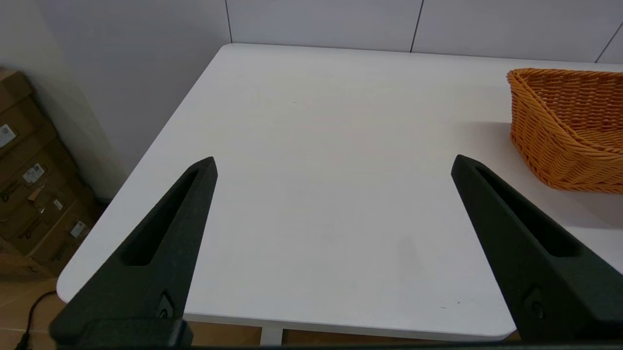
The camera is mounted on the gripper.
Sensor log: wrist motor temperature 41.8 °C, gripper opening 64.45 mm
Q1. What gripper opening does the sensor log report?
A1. 64.45 mm

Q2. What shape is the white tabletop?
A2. Rectangular

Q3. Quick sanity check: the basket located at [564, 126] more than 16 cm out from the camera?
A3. yes

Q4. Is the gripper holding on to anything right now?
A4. No, nothing

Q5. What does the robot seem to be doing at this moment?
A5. No clear task is under way; the open gripper is just hovering over a mostly empty table.

